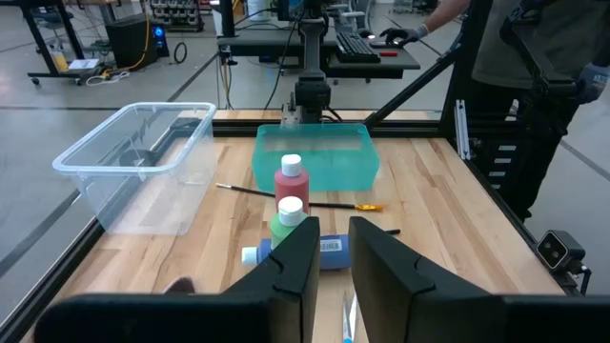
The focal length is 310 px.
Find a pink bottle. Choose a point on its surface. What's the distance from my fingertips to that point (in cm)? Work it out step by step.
Where the fingertips would meet: at (336, 228), depth ≈ 11.0 cm
Pink bottle: at (291, 174), depth ≈ 42.3 cm
Forward = object depth − fingertip depth = 42.3 − 11.0 = 31.3 cm
Right of the fingertips ≈ -3.2 cm
Down from the fingertips ≈ -1.9 cm
Distance = √(forward² + right² + down²) = √(31.3² + (-3.2)² + (-1.9)²) = 31.5 cm
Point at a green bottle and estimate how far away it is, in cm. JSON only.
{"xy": [291, 214], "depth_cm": 33.4}
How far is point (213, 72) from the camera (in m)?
4.10
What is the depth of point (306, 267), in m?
0.07
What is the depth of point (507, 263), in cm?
47.9
